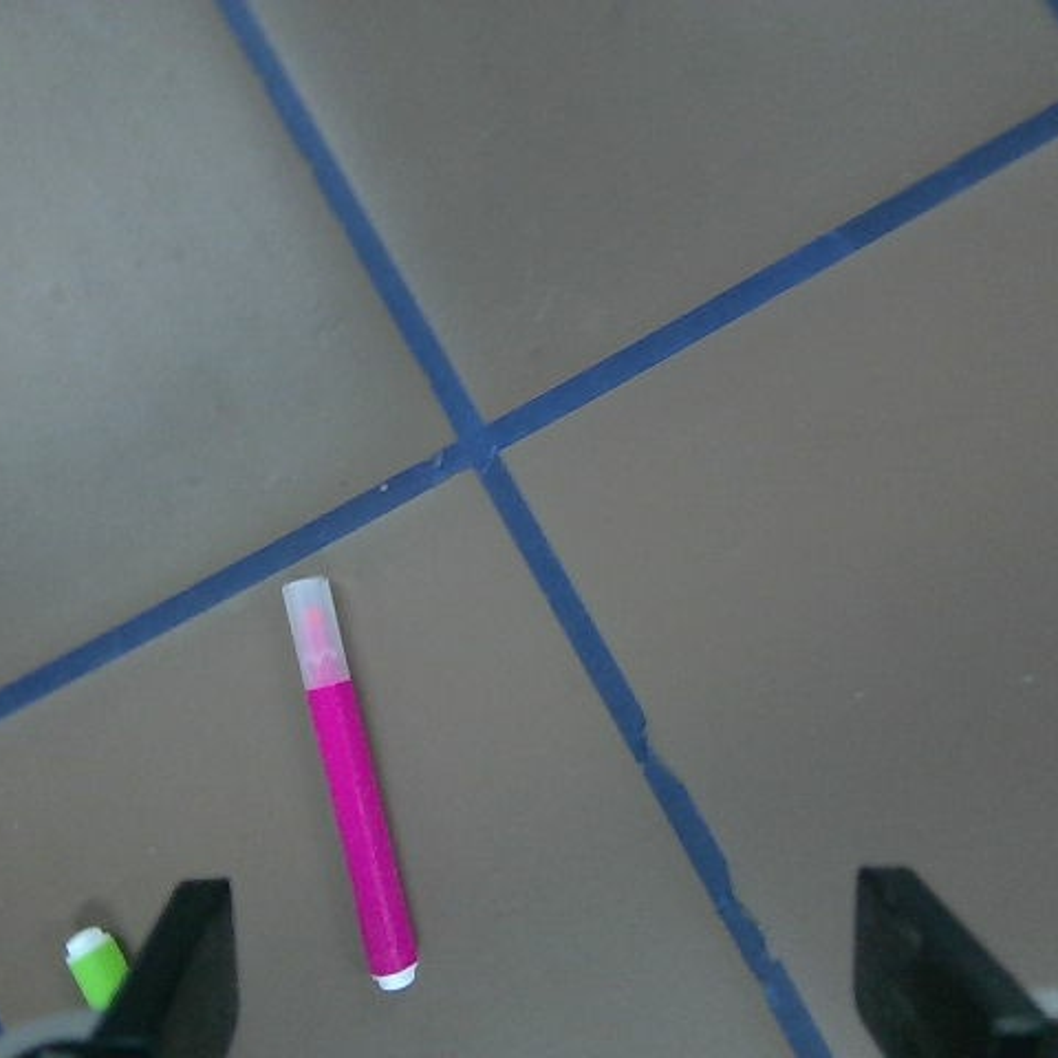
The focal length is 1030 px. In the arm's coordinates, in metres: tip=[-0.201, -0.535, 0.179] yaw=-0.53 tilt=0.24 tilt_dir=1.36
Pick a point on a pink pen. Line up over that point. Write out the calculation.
Pink pen: at (358, 805)
Spot straight below the gripper: (546, 770)
Gap right in the image ≈ -0.060 m
Gap up in the image ≈ -0.010 m
Image right, in the arm's axes = (cos(yaw), sin(yaw)) = (cos(-0.53), sin(-0.53)) = (0.863, -0.506)
Image up, in the arm's axes = (-sin(yaw), cos(yaw)) = (0.506, 0.863)
Move = gap right * image right + gap up * image up = -0.060 * (0.863, -0.506) + (-0.010) * (0.506, 0.863) = (-0.057, 0.022) m
New position = tip + move = (-0.201, -0.535) + (-0.057, 0.022) = (-0.258, -0.513) m
Length of the move = sqrt((-0.057)^2 + 0.022^2) = 0.061 m
Already lined up (within 0.02 m)? 0.061 >= 0.02, so no
